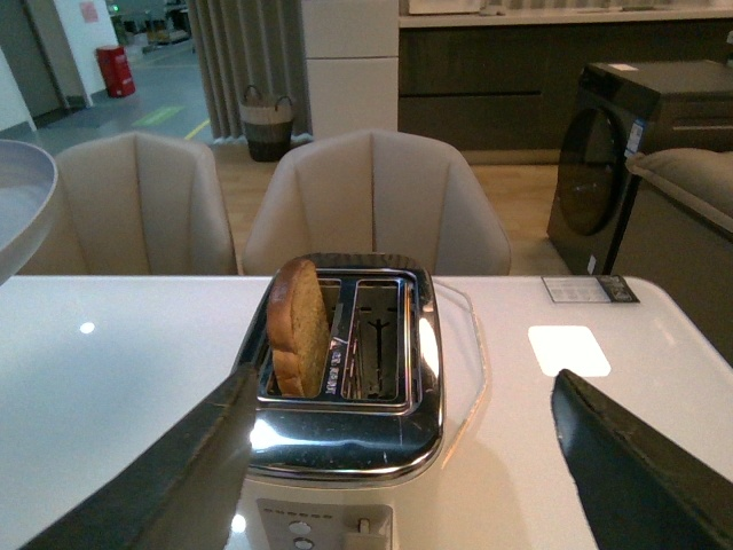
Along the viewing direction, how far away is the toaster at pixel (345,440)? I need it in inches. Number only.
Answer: 10.6
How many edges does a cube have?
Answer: A cube has twelve edges.
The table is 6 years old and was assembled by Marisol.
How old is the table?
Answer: 6 years old
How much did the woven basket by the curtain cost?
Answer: I can't tell the basket's price from a photo.
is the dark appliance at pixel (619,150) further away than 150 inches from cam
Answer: No.
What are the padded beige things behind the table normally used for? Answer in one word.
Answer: Sitting
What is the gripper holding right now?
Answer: Nothing, it's empty
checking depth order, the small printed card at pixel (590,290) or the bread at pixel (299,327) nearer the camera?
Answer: bread
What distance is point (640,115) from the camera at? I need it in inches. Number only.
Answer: 60.5
